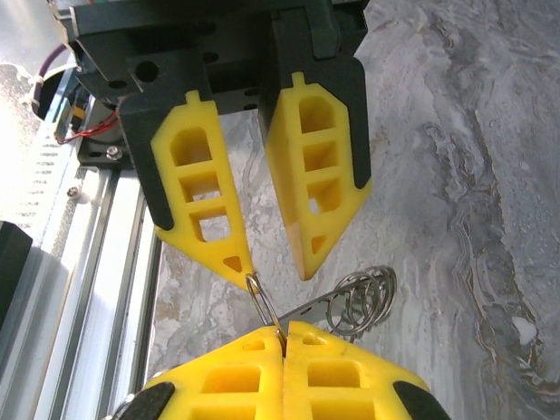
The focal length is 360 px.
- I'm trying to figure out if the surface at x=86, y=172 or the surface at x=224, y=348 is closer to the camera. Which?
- Pretty sure it's the surface at x=224, y=348.
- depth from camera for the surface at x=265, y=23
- It's roughly 10.4 centimeters from the lens.
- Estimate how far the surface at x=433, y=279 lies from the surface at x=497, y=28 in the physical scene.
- About 42.1 centimeters apart.
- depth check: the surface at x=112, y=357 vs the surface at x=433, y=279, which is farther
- The surface at x=433, y=279 is the farther one.
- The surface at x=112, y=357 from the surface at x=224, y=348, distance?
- Best guess: 21.5 centimeters.
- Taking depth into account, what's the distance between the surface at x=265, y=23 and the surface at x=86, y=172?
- Somewhere around 28.5 centimeters.
